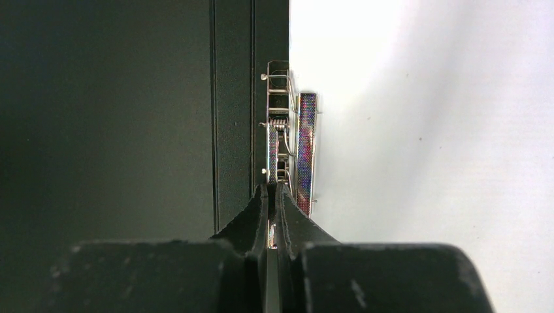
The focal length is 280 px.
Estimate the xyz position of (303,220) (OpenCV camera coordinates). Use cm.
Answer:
(0.9, 2.1, 9.4)

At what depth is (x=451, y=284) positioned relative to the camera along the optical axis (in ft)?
0.100

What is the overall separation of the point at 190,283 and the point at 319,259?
0.015m

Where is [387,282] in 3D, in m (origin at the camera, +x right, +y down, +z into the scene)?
(0.012, 0.014, 0.031)

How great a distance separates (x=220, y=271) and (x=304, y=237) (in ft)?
0.159

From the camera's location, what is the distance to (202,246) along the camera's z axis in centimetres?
3.4

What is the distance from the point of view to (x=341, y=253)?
33mm

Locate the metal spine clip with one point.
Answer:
(287, 130)

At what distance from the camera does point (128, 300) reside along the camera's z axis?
30mm

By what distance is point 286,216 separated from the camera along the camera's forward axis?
0.098 m

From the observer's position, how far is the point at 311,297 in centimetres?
3.1

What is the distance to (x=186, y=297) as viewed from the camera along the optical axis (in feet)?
0.098

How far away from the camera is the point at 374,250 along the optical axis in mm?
33
